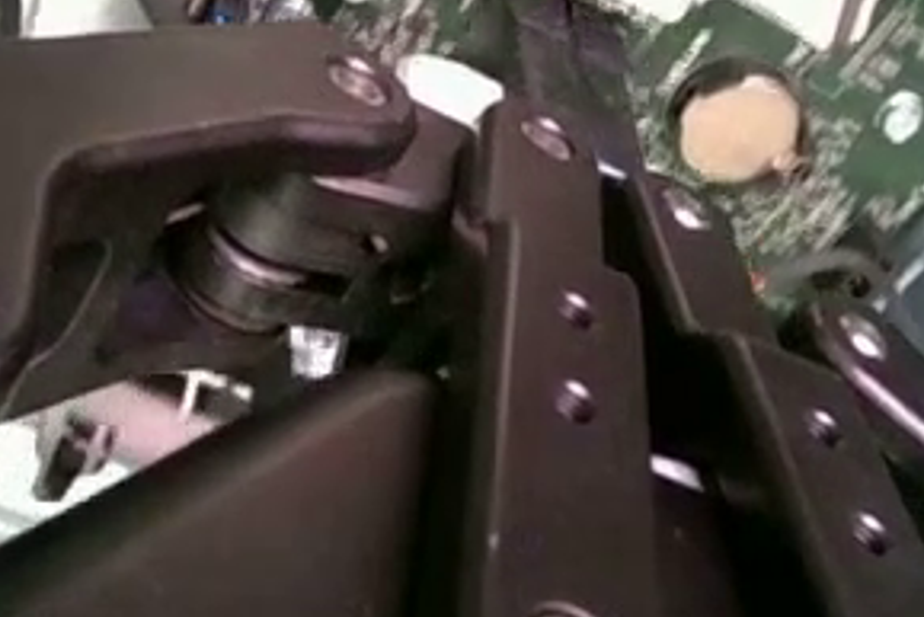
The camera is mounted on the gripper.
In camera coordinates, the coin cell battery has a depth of 8 in.
